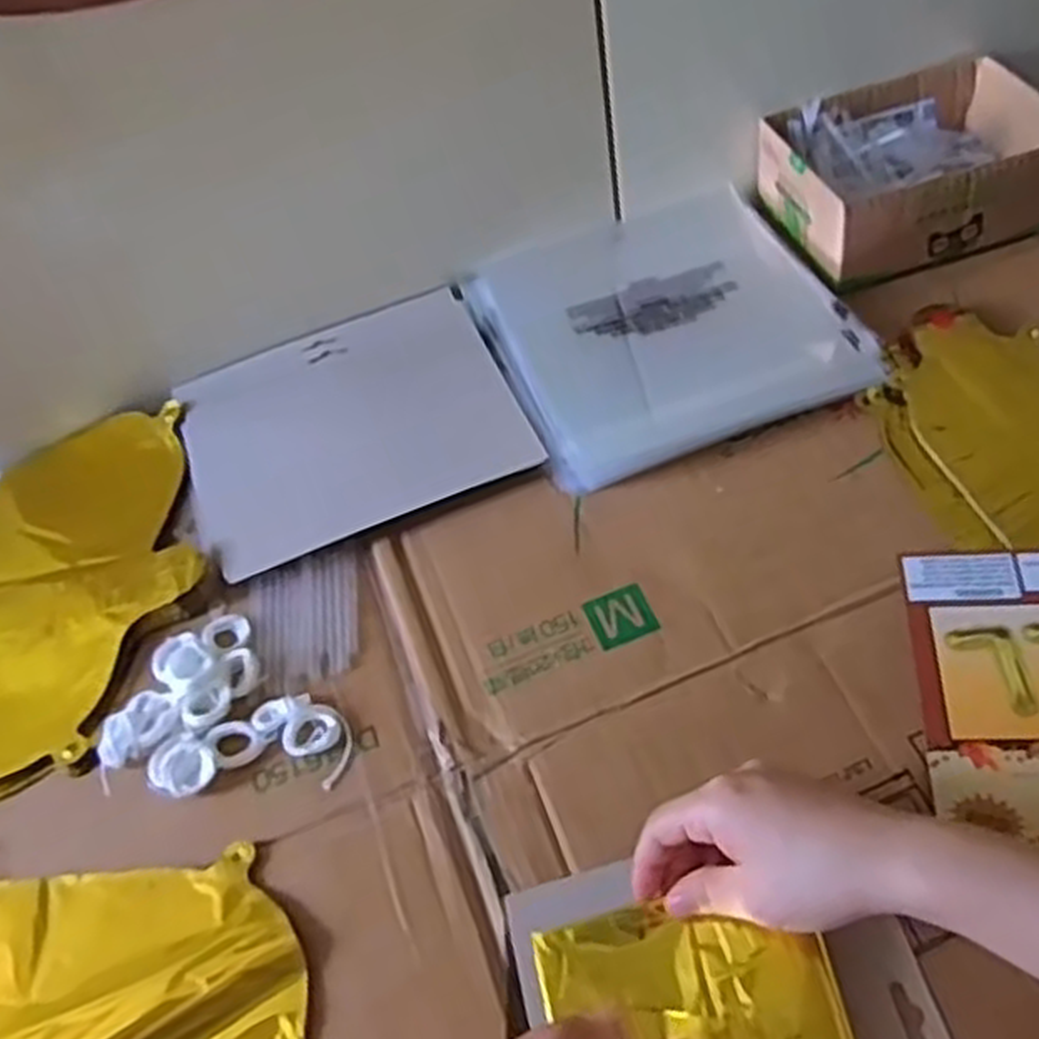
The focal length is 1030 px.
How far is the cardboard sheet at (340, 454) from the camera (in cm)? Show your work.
Endpoints: (186, 525), (517, 400)
Actual size: about 22.1 cm
Apparent size = sqrt((517 - 186)^2 + (525 - 400)^2) = 354 px
Depth = focal length * actual size / apparent size = 1030 * 22.1 / 354 = 64.3 cm
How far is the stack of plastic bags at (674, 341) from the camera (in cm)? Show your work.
Endpoints: (518, 402), (830, 288)
Actual size: about 21.9 cm
Apparent size = sqrt((830 - 518)^2 + (402 - 288)^2) = 332 px
Depth = focal length * actual size / apparent size = 1030 * 21.9 / 332 = 67.9 cm
